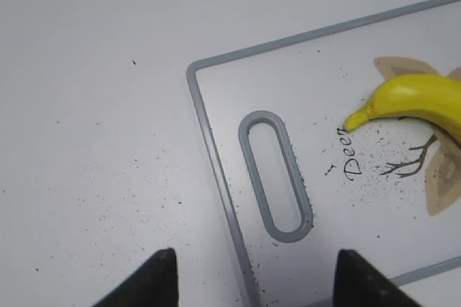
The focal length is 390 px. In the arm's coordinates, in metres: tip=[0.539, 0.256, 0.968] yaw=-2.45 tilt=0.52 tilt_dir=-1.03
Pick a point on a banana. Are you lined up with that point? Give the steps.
Banana: pixel (436, 99)
Where the gripper would land: (231, 252)
Error right in the picture ≈ 0.152 m
Error up in the picture ≈ 0.119 m
Picture right, in the arm's axes = (cos(yaw), sin(yaw)) = (cos(-2.45), sin(-2.45)) = (-0.770, -0.638)
Picture up, in the arm's axes = (-sin(yaw), cos(yaw)) = (0.638, -0.770)
Move = error right * picture right + error up * picture up = 0.152 * (-0.770, -0.638) + 0.119 * (0.638, -0.770) = (-0.041, -0.189) m
New position = tip + move = (0.539, 0.256) + (-0.041, -0.189) = (0.498, 0.067) m
Length of the move = sqrt((-0.041)^2 + (-0.189)^2) = 0.193 m
Lined up (within 0.02 m)? 0.193 >= 0.02, so no
